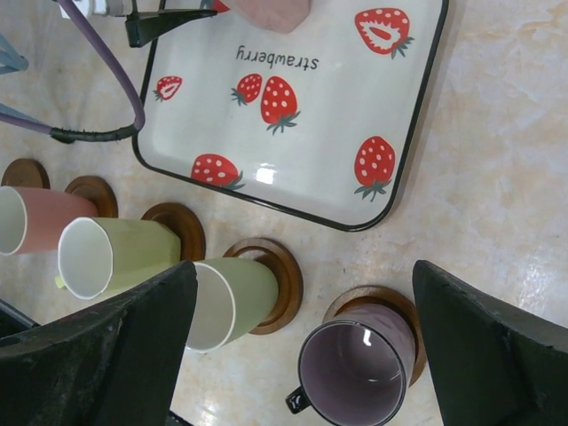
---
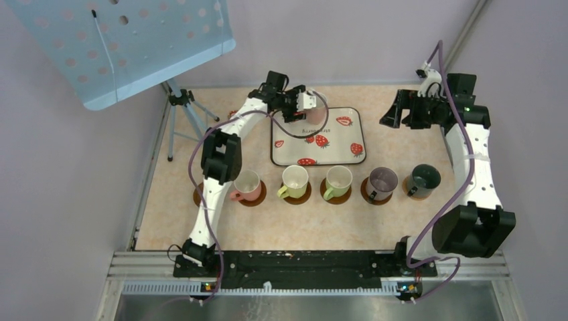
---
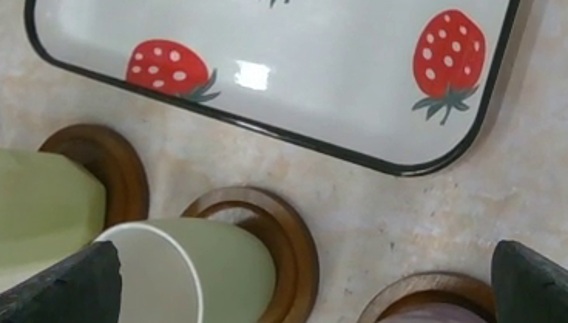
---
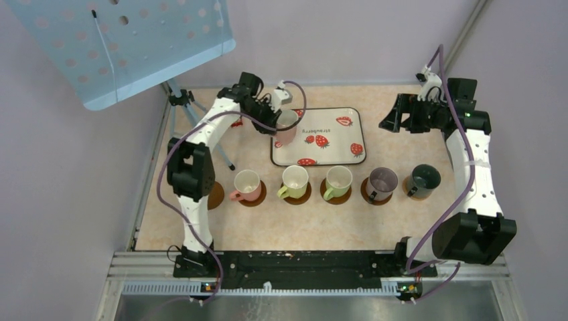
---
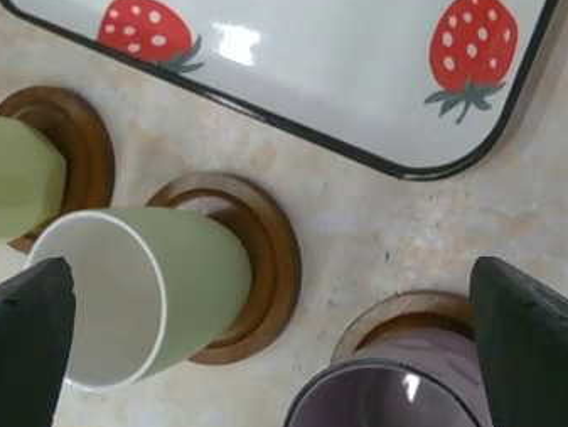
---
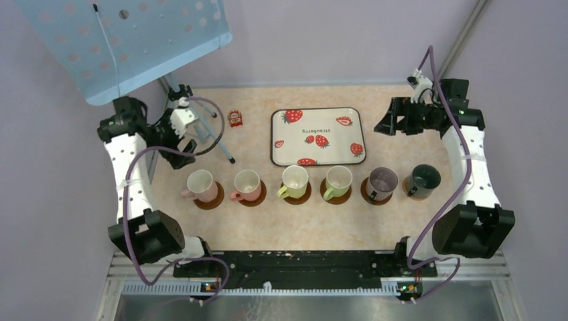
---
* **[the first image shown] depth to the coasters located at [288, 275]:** 42.0 cm
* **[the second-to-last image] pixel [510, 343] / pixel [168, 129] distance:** 34.1 cm
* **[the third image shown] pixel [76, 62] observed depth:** 50.9 cm
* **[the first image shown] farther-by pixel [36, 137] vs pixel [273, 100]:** 19.9 cm
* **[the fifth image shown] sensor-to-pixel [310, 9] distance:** 39.3 cm
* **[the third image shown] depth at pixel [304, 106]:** 42.4 cm
